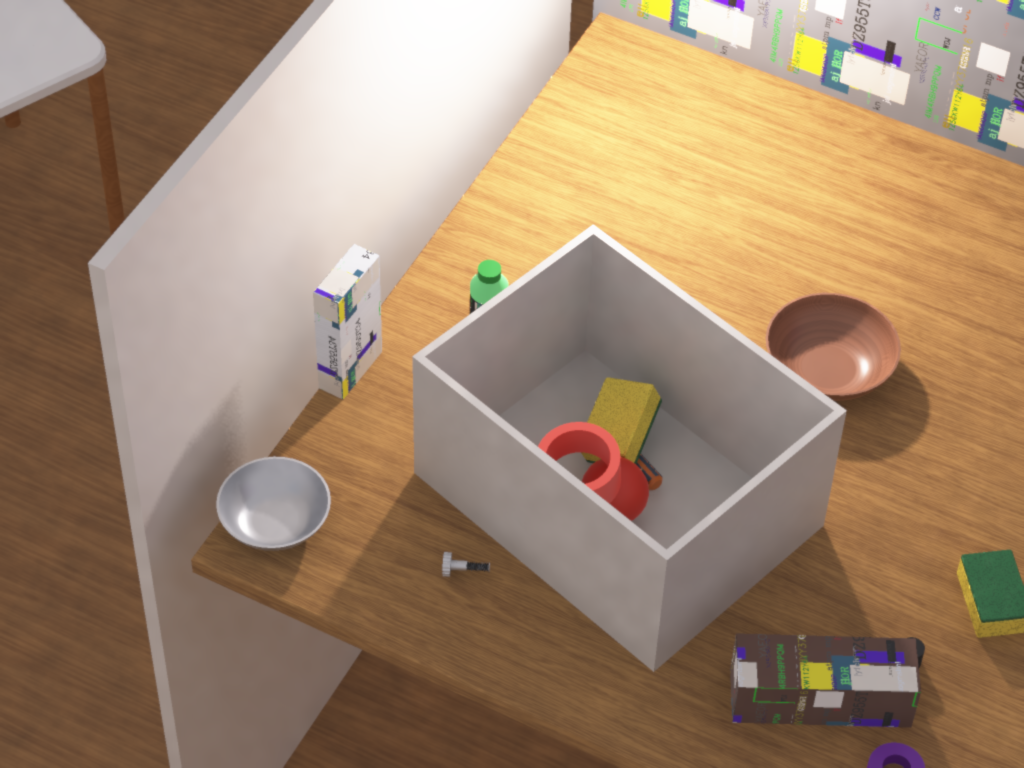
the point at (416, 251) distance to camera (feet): 11
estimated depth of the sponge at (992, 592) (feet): 10
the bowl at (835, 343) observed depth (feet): 10
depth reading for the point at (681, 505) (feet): 10
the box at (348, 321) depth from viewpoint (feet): 10
